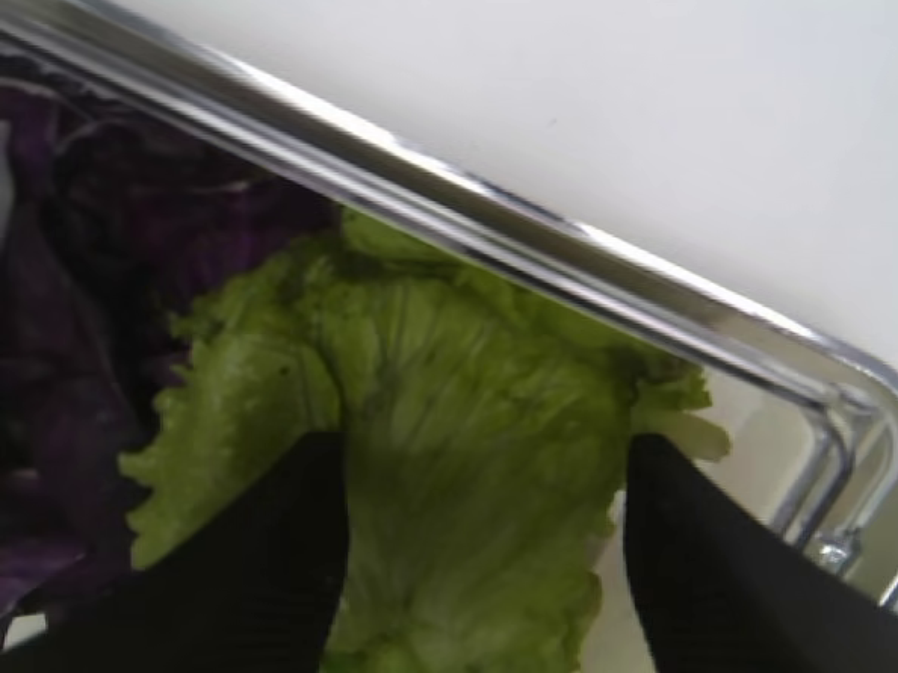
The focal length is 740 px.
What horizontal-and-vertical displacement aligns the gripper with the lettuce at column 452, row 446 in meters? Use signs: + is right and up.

-0.006, +0.000

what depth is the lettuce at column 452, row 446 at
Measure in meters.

0.130

